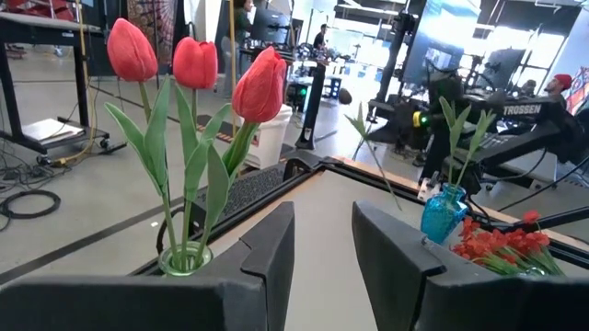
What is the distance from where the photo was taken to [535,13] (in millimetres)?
4131

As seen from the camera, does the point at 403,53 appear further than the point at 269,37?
No

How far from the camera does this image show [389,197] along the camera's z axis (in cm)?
78.9

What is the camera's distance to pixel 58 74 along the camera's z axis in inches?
169.11

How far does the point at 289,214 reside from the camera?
0.092m

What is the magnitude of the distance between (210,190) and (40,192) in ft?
7.708

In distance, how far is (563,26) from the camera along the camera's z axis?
13.301ft

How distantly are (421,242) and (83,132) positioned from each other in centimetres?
308.6

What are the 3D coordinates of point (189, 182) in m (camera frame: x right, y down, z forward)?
(-0.107, 0.014, 0.295)

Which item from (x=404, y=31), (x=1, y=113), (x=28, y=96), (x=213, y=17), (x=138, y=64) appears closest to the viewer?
(x=138, y=64)

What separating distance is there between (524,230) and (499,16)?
4.928 m

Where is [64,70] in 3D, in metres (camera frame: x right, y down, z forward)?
(-3.600, -1.523, 4.573)

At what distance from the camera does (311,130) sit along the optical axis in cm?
359.3

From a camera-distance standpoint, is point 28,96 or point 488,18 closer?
point 28,96

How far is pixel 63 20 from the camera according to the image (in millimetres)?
2106

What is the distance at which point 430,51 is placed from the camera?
4.314 ft

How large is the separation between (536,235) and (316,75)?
121.28 inches

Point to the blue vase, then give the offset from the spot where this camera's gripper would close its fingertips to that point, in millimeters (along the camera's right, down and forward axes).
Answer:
[443, 213], offset (286, 73, 491)
